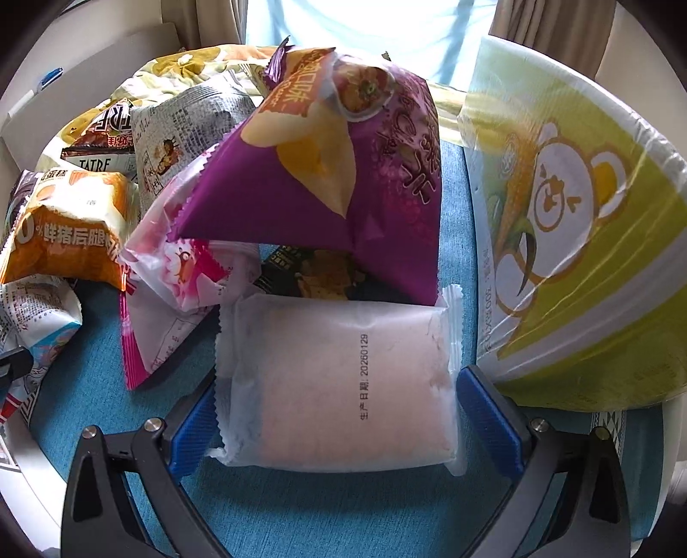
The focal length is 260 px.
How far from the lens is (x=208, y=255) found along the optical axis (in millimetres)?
89

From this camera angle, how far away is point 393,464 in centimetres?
7.4

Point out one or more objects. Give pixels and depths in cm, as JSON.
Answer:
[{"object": "frosted white flat packet", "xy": [339, 378], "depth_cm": 8.0}, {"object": "purple chip bag", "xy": [344, 172], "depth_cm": 8.3}]

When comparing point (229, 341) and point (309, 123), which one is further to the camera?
point (229, 341)

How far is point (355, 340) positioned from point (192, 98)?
16.5 cm

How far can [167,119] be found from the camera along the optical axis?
0.106m

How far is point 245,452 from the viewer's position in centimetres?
7.4

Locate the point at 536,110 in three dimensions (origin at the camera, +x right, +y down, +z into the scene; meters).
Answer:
(0.088, -0.084, 0.074)

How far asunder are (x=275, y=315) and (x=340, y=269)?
44 mm

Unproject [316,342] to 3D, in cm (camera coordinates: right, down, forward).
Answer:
(-0.9, 1.6, 8.5)

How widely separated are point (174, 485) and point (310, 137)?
0.344 ft

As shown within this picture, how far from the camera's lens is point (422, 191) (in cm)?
9.4

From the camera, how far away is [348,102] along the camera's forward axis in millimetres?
73

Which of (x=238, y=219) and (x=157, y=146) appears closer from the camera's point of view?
(x=238, y=219)

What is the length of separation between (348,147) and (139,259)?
0.087 metres

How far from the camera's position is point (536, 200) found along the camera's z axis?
0.268 feet

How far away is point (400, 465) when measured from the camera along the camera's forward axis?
0.075 m
